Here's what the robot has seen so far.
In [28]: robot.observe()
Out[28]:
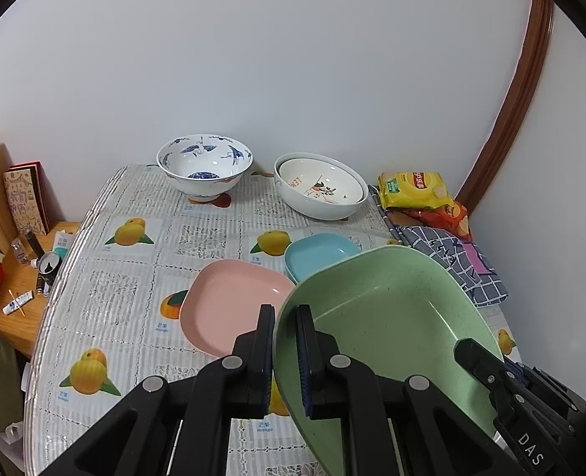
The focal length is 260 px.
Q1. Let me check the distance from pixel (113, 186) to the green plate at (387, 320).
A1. approximately 0.540 m

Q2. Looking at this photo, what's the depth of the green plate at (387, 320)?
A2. approximately 0.152 m

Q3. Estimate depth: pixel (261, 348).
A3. approximately 0.086 m

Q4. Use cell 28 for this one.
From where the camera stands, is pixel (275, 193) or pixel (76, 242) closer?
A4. pixel (76, 242)

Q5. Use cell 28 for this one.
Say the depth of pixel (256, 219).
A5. approximately 0.459 m

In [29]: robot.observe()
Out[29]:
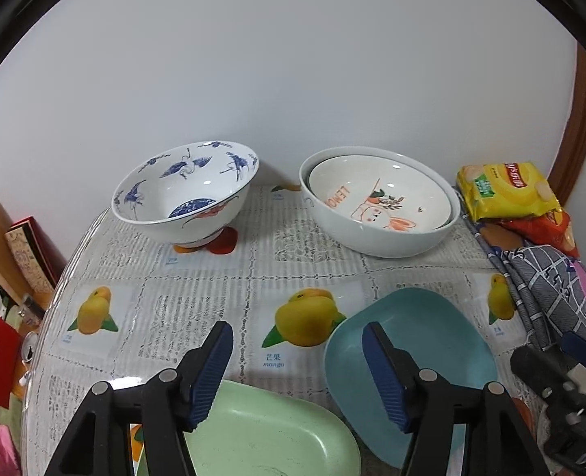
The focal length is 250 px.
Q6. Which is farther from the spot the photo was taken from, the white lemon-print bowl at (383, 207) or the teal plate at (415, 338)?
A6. the white lemon-print bowl

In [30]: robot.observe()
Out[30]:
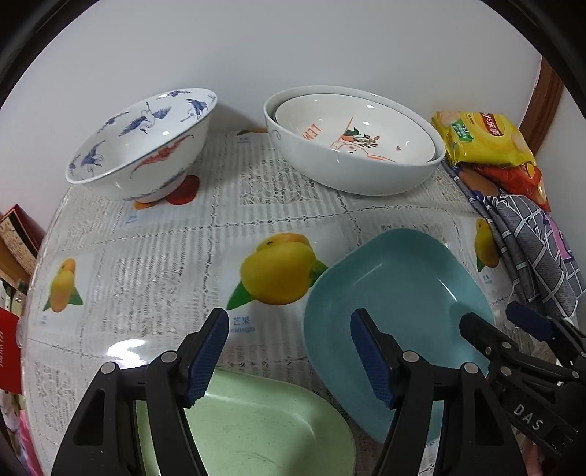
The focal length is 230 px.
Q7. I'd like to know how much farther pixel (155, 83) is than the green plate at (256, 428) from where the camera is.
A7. approximately 0.090 m

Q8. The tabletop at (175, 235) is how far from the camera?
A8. approximately 0.186 m

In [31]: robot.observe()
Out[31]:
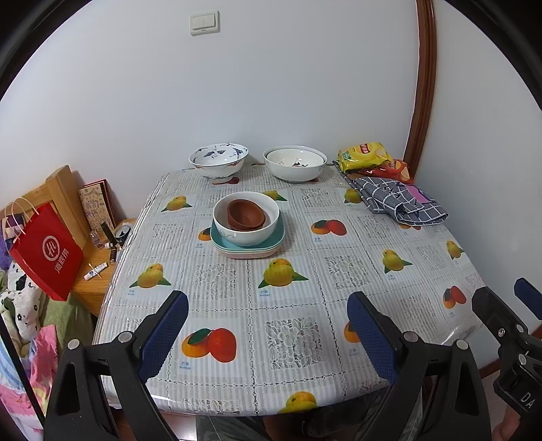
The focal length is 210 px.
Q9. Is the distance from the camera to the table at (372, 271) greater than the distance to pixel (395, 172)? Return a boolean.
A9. false

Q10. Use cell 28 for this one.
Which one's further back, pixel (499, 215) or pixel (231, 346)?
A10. pixel (499, 215)

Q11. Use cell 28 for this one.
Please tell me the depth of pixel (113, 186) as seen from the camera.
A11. approximately 0.431 m

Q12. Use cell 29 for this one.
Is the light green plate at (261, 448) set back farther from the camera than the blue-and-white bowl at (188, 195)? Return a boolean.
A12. false

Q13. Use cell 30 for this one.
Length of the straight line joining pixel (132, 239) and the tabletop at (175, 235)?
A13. approximately 0.051 m

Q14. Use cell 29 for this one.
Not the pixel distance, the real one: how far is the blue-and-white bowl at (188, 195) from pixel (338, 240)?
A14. approximately 0.218 m

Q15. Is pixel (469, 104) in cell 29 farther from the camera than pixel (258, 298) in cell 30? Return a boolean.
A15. true

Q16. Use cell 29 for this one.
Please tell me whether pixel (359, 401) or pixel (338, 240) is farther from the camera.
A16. pixel (338, 240)

